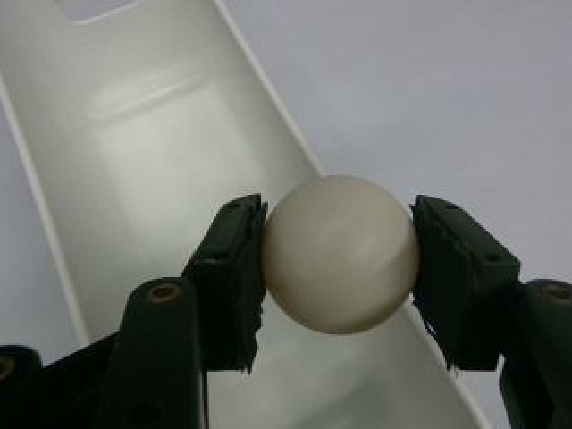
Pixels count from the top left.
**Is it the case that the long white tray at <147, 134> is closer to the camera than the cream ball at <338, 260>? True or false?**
false

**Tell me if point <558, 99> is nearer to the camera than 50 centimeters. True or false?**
true

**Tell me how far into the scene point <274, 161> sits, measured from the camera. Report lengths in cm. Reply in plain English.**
Looks like 24.5 centimeters.

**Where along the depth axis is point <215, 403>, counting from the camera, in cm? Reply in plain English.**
Looks like 19.9 centimeters.

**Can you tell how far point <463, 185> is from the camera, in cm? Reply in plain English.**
Somewhere near 23.6 centimeters.

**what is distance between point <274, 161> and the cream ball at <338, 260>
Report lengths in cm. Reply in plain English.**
About 17.8 centimeters.

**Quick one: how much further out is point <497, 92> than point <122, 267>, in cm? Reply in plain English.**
by 3.7 centimeters

